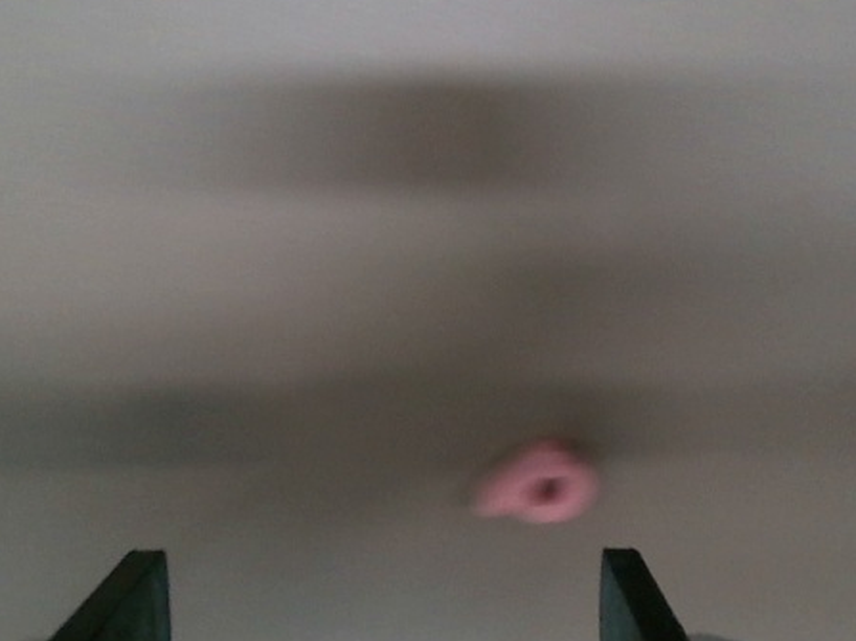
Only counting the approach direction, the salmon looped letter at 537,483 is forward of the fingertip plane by eight centimetres.
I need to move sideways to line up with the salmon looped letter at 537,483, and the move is four centimetres to the right.
